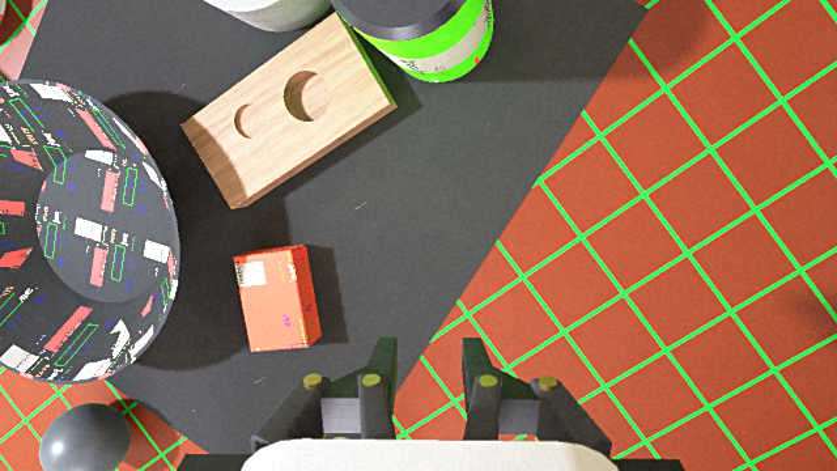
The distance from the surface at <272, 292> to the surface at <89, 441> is 17.1 cm.
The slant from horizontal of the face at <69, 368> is 54 degrees.
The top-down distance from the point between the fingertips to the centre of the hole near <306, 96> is 14.2 cm.
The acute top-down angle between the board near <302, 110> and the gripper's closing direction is 31 degrees.
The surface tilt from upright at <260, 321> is 90 degrees.
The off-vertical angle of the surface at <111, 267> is 90 degrees.
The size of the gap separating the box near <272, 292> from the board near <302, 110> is 3.1 cm.
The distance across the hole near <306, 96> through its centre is 3.1 cm.
